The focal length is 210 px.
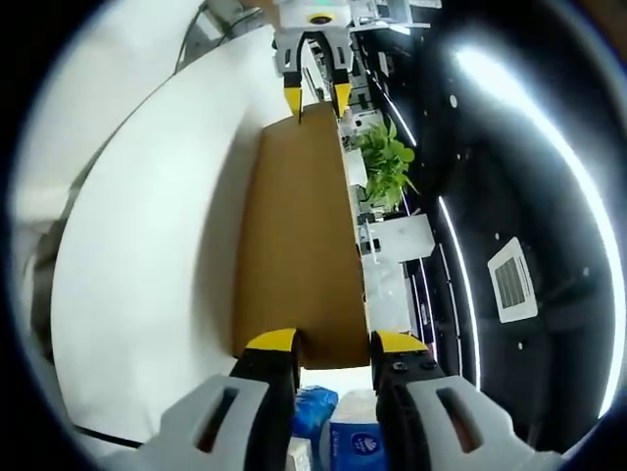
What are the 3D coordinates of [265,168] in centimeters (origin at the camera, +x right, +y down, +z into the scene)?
(-6.9, -7.6, 20.5)

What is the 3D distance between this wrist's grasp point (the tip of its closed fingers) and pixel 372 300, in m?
1.15

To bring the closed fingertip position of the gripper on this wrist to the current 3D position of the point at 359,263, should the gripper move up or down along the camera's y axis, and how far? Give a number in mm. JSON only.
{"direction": "up", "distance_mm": 40}

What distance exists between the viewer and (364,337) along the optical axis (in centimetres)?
10.7

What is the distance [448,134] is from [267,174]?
386.5 cm

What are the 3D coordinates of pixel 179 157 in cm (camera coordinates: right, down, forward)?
(-11.0, -6.0, 11.4)

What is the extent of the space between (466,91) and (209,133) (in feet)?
10.71

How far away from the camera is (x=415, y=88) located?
3.27 m

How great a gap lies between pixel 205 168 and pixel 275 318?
0.13m

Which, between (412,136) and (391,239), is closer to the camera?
(412,136)

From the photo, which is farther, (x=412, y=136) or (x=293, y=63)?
(x=412, y=136)

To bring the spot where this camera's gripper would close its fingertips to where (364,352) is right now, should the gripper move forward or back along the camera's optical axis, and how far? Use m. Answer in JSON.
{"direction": "back", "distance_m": 0.024}

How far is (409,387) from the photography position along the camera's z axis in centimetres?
5.5

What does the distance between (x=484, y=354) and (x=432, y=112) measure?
15.240ft

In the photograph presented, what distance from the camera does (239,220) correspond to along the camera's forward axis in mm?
181

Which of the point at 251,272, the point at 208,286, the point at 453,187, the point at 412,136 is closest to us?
the point at 208,286

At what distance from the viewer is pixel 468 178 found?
266.7 cm

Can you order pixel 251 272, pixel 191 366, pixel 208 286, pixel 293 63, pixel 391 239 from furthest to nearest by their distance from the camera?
pixel 391 239
pixel 293 63
pixel 251 272
pixel 208 286
pixel 191 366

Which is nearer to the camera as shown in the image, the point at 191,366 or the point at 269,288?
the point at 191,366

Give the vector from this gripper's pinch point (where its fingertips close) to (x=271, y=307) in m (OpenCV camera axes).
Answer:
(-0.051, -0.008, 0.005)

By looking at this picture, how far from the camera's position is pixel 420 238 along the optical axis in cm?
522.6

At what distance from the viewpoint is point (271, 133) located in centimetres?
23.4

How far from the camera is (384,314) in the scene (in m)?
1.17

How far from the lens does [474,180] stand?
2.51m

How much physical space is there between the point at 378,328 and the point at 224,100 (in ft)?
4.10

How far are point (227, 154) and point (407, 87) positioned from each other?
5.24 metres

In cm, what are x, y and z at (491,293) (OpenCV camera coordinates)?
(257.0, 87.2, 244.6)
